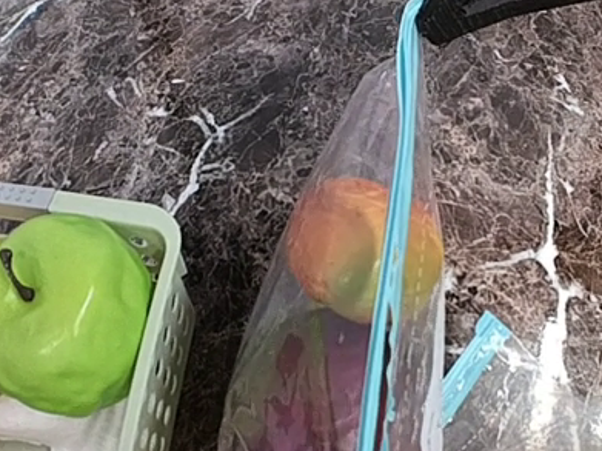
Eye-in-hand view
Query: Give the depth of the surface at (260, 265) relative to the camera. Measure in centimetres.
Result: 28.8 cm
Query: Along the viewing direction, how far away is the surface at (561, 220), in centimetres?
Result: 30.1 cm
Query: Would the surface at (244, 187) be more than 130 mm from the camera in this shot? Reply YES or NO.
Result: YES
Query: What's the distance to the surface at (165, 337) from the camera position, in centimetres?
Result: 21.4 cm
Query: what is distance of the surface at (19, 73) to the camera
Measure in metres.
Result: 0.375 m
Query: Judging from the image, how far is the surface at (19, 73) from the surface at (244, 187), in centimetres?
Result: 22.7 cm
